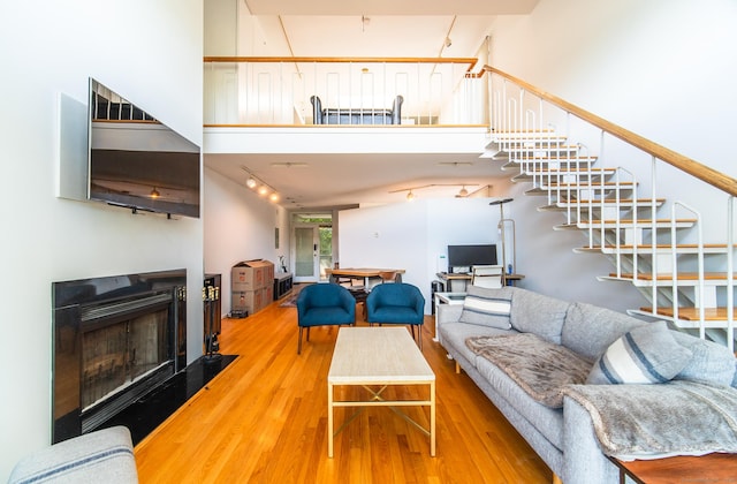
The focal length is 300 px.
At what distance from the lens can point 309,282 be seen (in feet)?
33.1

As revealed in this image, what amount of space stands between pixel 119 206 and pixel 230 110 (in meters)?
2.87

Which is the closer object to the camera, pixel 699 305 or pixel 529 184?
pixel 699 305

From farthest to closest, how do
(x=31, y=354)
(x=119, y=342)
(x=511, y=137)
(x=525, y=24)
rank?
(x=525, y=24), (x=511, y=137), (x=119, y=342), (x=31, y=354)

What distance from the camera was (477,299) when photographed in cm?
321

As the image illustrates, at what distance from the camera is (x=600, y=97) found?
10.9ft

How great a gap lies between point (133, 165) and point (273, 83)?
4.58 meters

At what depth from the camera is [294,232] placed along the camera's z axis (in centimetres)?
1036

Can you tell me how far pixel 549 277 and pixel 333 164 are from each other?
3.65m

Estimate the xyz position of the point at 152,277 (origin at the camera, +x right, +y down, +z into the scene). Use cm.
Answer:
(-177, 29, 247)

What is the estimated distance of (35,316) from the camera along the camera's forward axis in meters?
1.57

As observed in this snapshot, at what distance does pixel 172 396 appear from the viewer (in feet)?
8.10

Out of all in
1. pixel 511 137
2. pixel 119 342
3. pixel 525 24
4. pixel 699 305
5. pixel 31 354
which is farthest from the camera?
pixel 525 24

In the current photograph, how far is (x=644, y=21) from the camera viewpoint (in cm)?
277

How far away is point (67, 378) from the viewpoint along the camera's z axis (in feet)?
5.63

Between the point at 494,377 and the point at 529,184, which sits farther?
the point at 529,184

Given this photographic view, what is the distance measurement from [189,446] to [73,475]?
84 cm

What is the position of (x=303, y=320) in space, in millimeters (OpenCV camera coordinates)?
(-770, 933, 3551)

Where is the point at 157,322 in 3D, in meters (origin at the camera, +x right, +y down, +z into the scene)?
(-1.90, 0.72, 2.70)

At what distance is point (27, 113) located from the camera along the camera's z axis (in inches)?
61.2

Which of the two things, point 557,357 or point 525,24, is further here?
point 525,24

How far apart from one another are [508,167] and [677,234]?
1.76 meters

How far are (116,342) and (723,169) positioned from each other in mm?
4637
